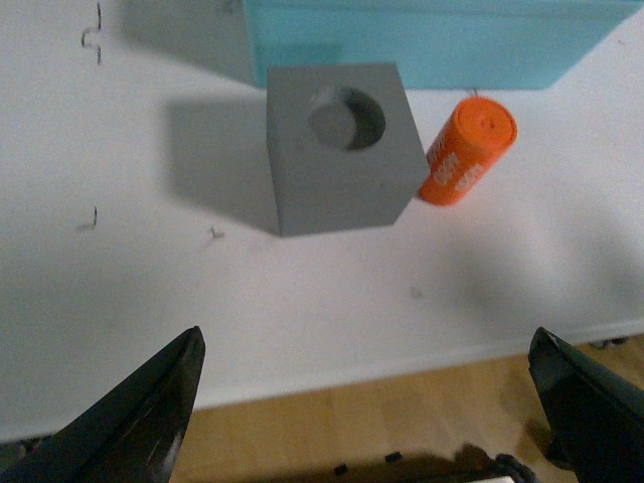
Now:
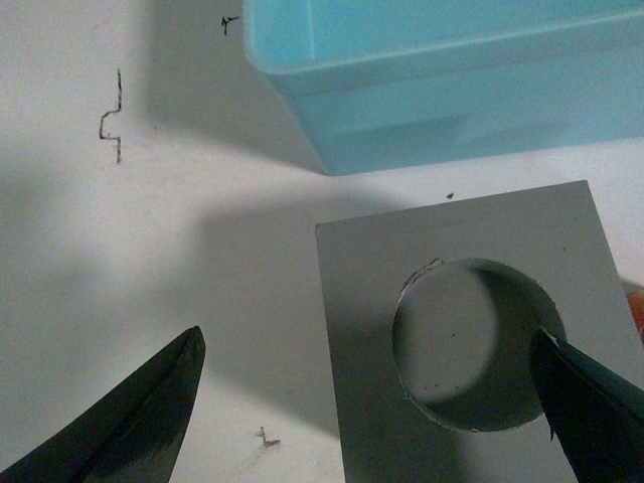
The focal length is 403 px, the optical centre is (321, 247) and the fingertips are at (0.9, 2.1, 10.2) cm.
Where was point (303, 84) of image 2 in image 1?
out of view
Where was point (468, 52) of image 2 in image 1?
out of view
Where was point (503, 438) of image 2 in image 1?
[361, 151]
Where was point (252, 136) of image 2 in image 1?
[205, 57]
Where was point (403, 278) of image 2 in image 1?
[311, 92]
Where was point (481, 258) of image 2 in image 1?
[349, 87]
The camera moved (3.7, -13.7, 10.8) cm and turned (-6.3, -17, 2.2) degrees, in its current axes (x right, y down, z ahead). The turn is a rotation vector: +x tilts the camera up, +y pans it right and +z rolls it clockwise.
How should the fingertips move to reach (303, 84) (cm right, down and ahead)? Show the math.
Match in image 1: out of view, so can't triangulate
Estimated depth ≈ 13.2 cm
Right of the camera = (x − centre x) × depth ÷ focal length = (303 − 321) × 13.2 ÷ 403 = -0.6 cm
Down from the camera = (y − centre y) × depth ÷ focal length = (84 − 247) × 13.2 ÷ 403 = -5.3 cm
Offset = (right, down, depth) − fingertips = (-0.6, -5.3, 13.2) − (0.9, 2.1, 10.2) = (-1.5, -7.4, 3.0) cm
Would closing now pinch that exact spot? no
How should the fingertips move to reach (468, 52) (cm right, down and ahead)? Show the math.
Match in image 1: out of view, so can't triangulate
Estimated depth ≈ 12.1 cm
Right of the camera = (x − centre x) × depth ÷ focal length = (468 − 321) × 12.1 ÷ 403 = 4.4 cm
Down from the camera = (y − centre y) × depth ÷ focal length = (52 − 247) × 12.1 ÷ 403 = -5.9 cm
Offset = (right, down, depth) − fingertips = (4.4, -5.9, 12.1) − (0.9, 2.1, 10.2) = (3.5, -8.0, 1.9) cm
Would closing now pinch that exact spot? no
